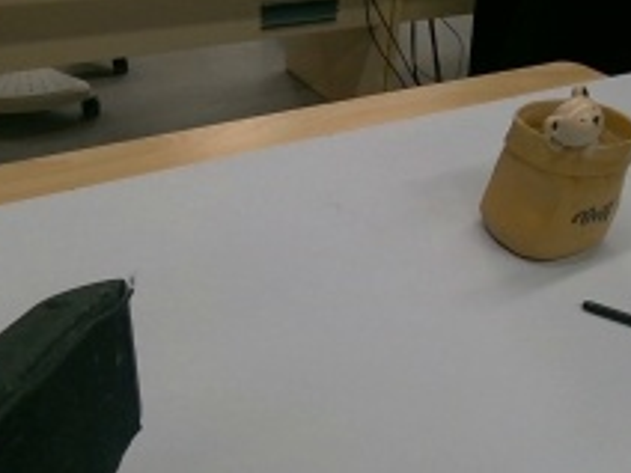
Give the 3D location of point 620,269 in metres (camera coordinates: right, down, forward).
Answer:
(0.190, 0.020, 0.390)

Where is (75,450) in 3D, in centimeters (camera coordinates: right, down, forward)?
(-2.9, 2.6, 7.8)

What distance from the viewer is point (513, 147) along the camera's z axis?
37.9cm

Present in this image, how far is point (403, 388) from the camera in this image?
0.304 meters

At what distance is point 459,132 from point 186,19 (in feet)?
3.780

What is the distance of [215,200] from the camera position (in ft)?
1.439

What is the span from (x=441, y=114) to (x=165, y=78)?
179.0cm

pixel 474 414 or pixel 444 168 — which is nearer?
pixel 474 414

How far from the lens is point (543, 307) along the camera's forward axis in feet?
1.173

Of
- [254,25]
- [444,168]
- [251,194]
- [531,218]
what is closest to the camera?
[531,218]

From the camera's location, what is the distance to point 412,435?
0.922 feet

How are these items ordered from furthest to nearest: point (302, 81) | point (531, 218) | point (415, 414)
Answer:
point (302, 81), point (531, 218), point (415, 414)

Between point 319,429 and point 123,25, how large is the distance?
54.34 inches

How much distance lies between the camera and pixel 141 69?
226.0 cm

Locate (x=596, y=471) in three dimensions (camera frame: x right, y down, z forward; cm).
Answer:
(12.1, 10.1, 26.7)

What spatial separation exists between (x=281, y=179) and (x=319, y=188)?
1.16 inches

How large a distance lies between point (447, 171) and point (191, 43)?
122.3 cm

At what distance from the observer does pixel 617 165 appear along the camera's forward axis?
36.5 centimetres

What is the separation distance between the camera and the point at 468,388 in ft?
1.002

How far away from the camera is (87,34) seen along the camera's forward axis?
1.449 meters

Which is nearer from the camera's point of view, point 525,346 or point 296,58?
point 525,346

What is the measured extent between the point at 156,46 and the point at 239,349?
1.350 meters

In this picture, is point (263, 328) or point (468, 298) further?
point (468, 298)
